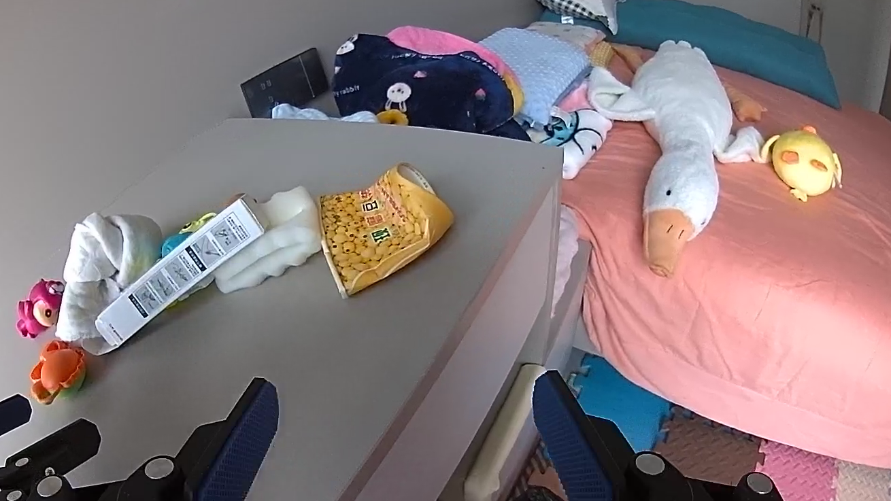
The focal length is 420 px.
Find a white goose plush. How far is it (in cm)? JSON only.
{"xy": [679, 98], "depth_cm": 71.5}
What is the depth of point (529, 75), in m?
0.765
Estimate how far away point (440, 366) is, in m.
0.212
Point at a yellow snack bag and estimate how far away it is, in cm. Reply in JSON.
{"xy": [380, 226], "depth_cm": 27.0}
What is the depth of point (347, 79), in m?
0.632
